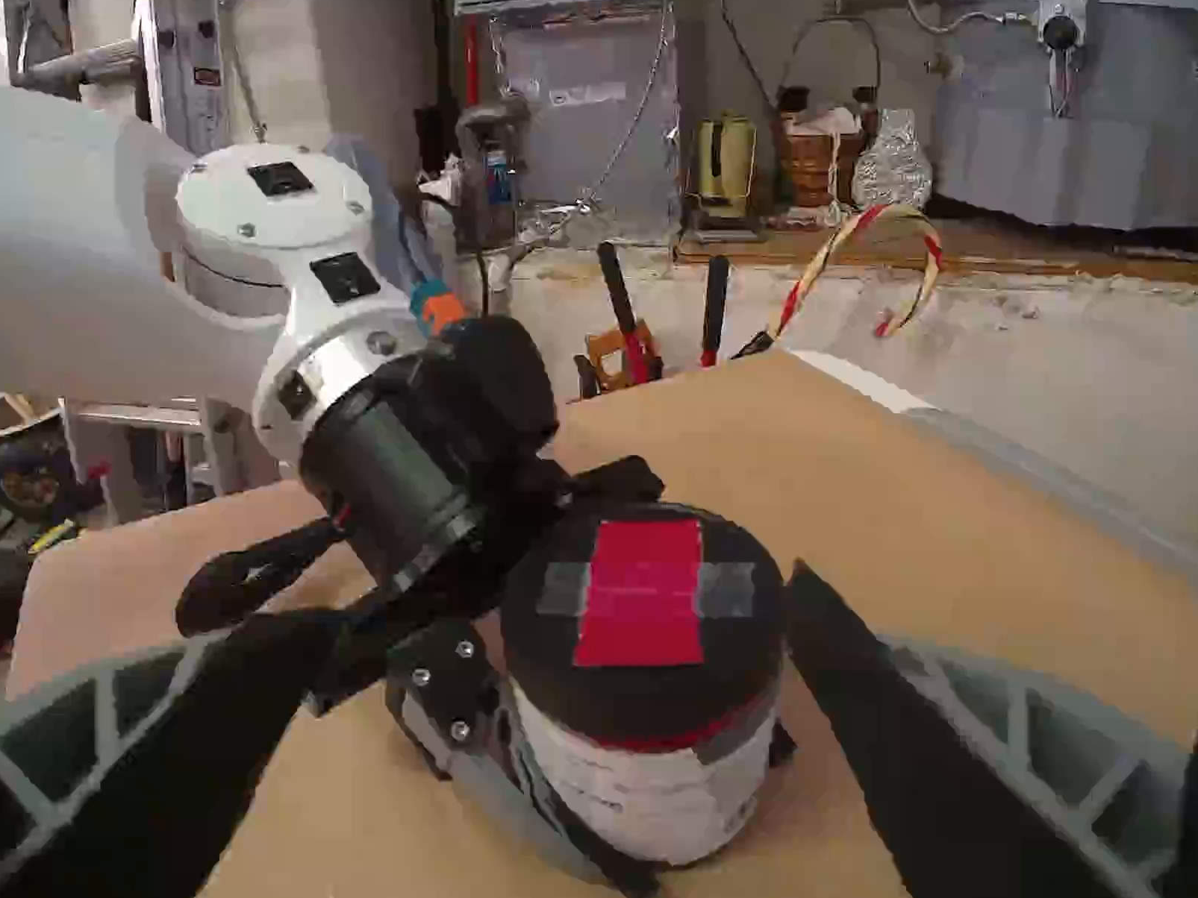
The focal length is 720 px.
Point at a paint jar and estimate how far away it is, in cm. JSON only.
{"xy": [642, 620], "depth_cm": 17.2}
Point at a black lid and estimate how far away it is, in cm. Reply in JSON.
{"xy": [608, 702], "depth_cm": 15.9}
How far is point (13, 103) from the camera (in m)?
0.223
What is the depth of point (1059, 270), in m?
1.136
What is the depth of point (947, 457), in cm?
36.5
